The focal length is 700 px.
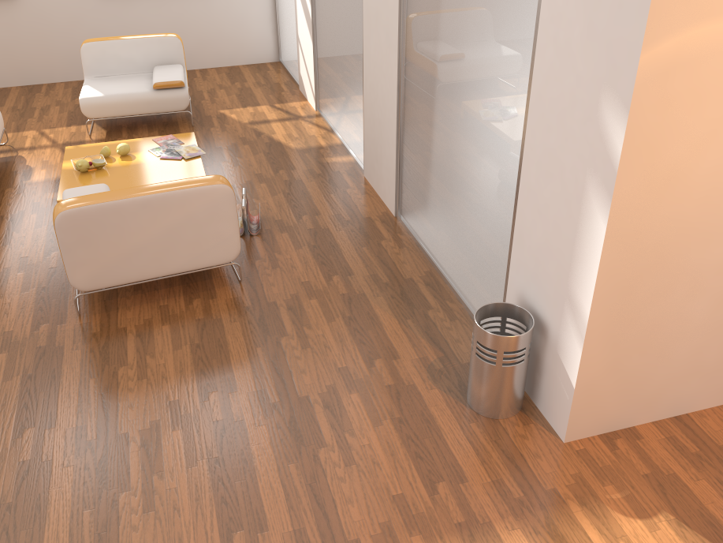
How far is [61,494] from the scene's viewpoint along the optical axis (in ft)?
8.96

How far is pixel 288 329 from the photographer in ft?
11.9

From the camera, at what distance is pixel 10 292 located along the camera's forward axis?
395cm

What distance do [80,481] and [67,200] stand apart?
1.42 metres

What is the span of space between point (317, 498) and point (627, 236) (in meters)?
1.51

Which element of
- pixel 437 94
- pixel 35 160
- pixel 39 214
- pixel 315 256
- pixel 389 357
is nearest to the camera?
pixel 389 357

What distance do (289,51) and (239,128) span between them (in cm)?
163

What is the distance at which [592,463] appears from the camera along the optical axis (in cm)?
286

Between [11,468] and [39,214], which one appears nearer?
[11,468]

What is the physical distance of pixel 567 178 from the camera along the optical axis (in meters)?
2.60

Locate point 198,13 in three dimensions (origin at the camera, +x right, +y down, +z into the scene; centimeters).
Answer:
(-176, -278, 747)

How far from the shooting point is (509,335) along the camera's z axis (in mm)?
3114

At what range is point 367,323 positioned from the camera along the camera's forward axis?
12.1 feet

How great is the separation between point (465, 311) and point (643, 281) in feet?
4.18

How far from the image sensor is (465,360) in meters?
3.42

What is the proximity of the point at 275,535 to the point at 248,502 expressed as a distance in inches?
7.5

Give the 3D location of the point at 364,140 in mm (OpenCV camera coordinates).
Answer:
(23, -959, 5098)

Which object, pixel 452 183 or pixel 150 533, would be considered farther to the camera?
pixel 452 183

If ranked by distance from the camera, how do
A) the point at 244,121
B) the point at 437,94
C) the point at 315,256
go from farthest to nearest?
the point at 244,121 > the point at 315,256 > the point at 437,94

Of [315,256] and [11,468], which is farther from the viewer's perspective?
[315,256]

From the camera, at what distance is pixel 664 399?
9.85ft

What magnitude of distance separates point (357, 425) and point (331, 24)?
143 inches

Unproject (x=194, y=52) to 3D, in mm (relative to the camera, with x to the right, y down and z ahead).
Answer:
(-1849, -2420, 7667)
